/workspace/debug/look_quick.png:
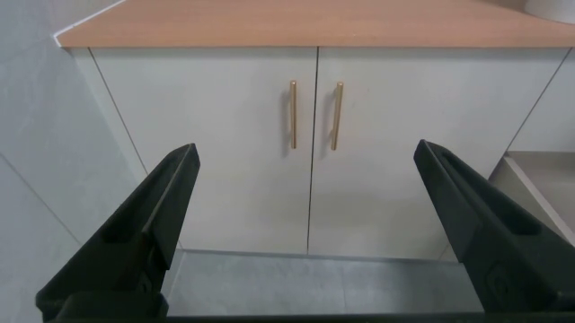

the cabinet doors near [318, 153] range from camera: 62cm
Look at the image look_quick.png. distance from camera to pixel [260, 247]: 89cm
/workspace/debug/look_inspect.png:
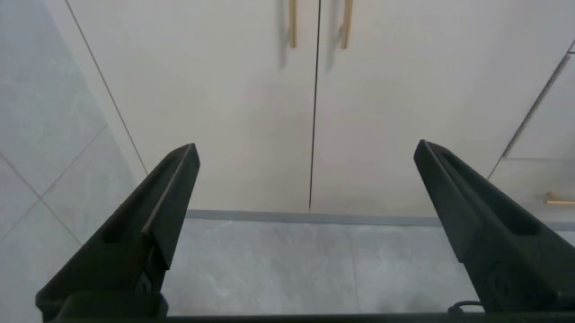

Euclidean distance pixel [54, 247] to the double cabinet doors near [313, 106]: 52cm
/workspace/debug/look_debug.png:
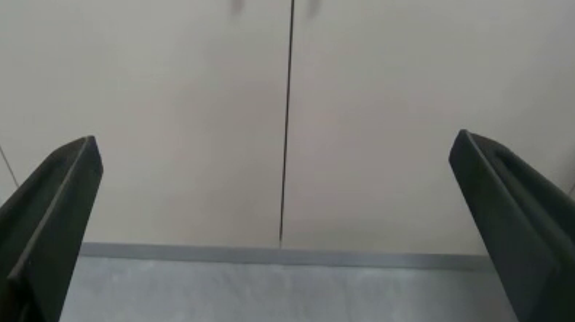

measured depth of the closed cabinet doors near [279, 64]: 54cm
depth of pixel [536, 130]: 61cm
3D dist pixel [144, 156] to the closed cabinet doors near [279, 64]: 23cm
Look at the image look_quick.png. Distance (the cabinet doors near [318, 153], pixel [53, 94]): 49cm
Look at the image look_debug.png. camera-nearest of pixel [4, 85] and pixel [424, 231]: pixel [4, 85]
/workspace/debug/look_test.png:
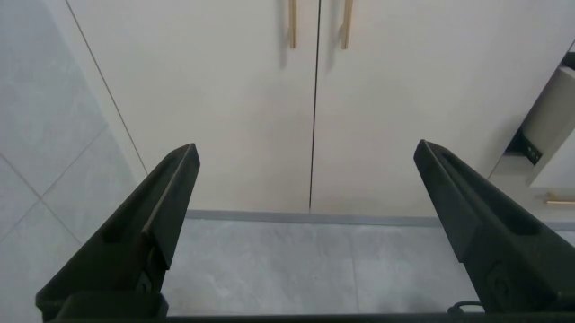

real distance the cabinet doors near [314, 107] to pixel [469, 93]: 28cm
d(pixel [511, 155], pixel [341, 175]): 35cm
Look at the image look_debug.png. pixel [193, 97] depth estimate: 57cm
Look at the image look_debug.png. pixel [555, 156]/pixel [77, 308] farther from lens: pixel [77, 308]
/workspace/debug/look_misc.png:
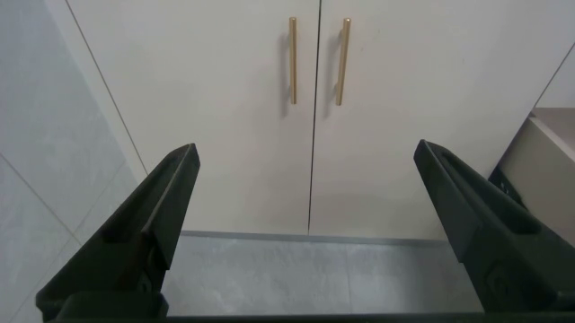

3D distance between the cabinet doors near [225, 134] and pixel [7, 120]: 33cm
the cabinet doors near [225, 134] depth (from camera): 60cm
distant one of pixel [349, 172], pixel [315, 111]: pixel [349, 172]
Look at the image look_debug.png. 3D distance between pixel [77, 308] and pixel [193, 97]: 47cm
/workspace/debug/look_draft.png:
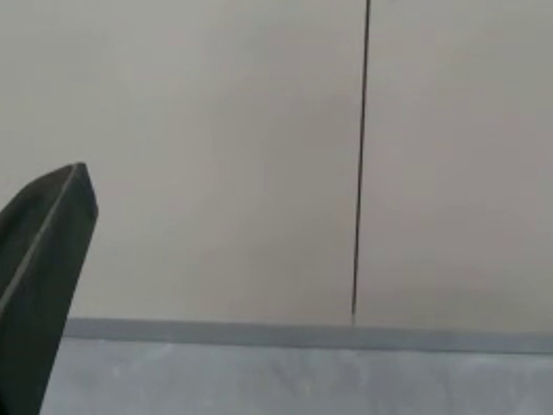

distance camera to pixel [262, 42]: 54cm
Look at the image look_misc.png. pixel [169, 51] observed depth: 49cm
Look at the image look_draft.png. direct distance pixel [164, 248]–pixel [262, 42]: 26cm
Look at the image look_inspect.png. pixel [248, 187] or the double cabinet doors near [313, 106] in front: the double cabinet doors near [313, 106]
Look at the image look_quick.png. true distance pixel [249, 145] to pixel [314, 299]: 58cm
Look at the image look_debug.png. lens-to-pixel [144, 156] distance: 63cm
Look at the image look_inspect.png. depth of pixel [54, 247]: 49cm
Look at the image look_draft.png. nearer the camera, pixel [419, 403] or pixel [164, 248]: pixel [164, 248]
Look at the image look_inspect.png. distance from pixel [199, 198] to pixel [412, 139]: 53cm
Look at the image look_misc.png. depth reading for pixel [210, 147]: 63cm
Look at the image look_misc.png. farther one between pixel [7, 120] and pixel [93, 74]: pixel [93, 74]
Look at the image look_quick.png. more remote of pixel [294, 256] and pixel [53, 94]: pixel [294, 256]
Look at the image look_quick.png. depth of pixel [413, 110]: 53cm
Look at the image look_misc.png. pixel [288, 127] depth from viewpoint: 58cm
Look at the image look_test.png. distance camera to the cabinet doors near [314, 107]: 55cm
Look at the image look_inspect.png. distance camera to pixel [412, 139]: 59cm
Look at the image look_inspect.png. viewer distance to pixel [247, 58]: 49cm
